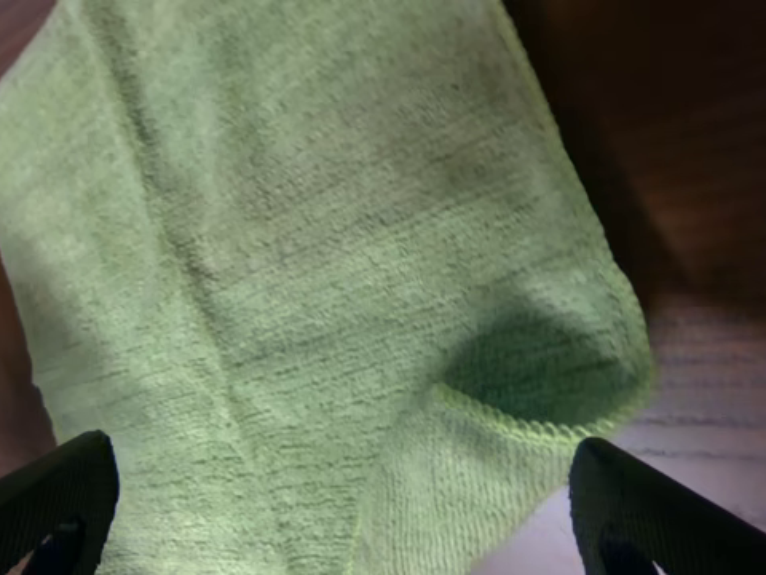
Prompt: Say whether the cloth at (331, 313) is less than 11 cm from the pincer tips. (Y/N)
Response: Y

